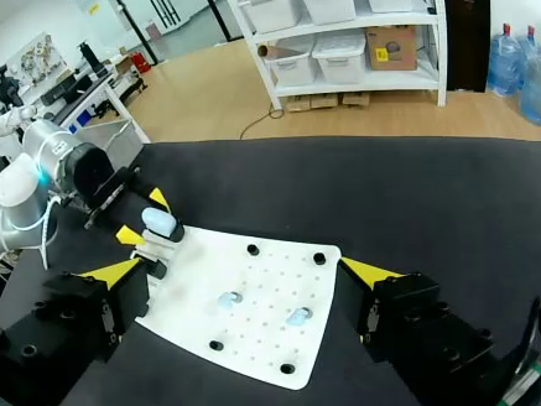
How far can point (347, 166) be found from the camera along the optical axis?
0.35 metres

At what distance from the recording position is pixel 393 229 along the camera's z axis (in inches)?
10.77

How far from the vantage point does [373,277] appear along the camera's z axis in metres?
0.09

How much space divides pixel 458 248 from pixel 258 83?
7.265 ft

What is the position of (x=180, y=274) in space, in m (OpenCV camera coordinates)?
(-0.116, 0.096, 0.321)

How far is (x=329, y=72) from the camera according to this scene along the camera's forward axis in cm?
140.5

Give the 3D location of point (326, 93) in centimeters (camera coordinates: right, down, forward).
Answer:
(39.1, -73.5, 164.7)

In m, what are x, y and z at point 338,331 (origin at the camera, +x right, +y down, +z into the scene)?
(0.068, 0.128, 0.232)

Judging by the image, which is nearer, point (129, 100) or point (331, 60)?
point (331, 60)

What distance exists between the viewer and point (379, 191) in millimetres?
308

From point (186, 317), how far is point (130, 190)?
0.22 metres

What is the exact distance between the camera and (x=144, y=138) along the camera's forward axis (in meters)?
1.82

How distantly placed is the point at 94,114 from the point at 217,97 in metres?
2.32

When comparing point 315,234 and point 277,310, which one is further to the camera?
point 315,234

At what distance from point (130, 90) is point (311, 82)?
2.87 m

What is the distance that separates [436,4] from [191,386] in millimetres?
1609

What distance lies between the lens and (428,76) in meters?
1.26

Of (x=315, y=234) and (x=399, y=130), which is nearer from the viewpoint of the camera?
(x=315, y=234)

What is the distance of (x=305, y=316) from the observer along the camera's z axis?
0.805 feet

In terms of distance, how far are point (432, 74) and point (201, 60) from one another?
9.534ft

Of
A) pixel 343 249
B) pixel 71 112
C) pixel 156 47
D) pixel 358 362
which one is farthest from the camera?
pixel 156 47

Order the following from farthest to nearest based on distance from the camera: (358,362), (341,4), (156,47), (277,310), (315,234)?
(156,47) → (341,4) → (315,234) → (277,310) → (358,362)

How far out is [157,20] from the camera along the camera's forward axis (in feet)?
10.14
